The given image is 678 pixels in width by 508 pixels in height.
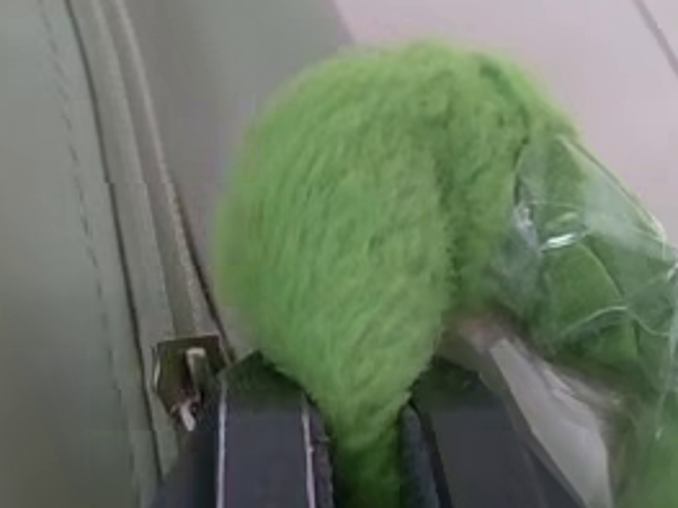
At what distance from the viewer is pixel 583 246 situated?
0.092 m

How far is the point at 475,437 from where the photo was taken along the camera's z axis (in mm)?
77

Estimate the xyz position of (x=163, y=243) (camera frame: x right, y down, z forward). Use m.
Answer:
(-0.019, -0.001, 0.106)

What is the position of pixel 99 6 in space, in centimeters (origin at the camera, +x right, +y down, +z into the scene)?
(-2.9, -3.0, 12.1)

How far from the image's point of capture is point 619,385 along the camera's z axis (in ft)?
0.295

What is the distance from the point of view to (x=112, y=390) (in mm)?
99

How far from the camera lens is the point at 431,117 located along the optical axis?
0.090m

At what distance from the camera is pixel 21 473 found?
9.3cm

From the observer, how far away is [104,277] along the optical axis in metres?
0.104

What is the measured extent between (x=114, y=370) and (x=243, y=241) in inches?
0.84

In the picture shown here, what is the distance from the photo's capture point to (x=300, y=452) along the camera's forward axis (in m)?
0.073

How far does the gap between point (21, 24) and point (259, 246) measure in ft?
0.162

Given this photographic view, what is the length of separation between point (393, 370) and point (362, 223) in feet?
0.041

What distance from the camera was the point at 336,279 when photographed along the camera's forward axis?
3.29 inches

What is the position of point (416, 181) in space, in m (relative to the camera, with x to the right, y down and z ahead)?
(0.006, -0.006, 0.087)

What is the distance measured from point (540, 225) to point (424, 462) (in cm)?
2.7
